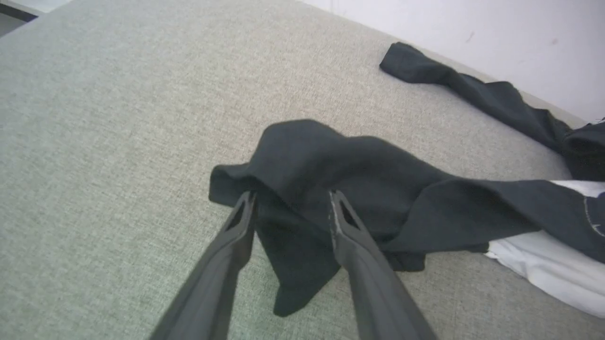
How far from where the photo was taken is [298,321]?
12.1 centimetres

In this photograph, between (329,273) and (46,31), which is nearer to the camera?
(329,273)

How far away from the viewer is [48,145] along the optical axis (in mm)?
147

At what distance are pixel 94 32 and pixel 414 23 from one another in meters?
0.482

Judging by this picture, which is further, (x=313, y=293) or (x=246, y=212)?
(x=313, y=293)

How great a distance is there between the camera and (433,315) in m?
0.130

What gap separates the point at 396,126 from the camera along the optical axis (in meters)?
0.196

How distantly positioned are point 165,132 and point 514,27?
0.548 metres

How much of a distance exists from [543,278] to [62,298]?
28.4 centimetres

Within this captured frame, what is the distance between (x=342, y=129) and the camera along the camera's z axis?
0.184 m

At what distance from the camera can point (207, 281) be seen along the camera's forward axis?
0.064 metres

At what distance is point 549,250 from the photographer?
0.140 metres

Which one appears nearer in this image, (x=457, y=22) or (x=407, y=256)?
(x=407, y=256)

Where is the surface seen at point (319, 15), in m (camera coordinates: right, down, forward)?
(0.024, -0.197, 0.305)

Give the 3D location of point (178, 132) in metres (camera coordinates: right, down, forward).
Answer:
(-0.086, -0.022, 0.162)

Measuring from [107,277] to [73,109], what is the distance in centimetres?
12.6

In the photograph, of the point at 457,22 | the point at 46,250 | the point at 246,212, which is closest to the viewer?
the point at 246,212

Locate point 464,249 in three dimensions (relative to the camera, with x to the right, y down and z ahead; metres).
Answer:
(0.104, 0.054, 0.147)

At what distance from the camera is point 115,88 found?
176 mm

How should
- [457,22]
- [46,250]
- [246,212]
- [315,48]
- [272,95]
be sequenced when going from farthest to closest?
[457,22] → [315,48] → [272,95] → [46,250] → [246,212]

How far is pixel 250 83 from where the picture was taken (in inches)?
7.77

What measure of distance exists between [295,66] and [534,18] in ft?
1.438

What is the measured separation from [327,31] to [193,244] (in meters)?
0.273
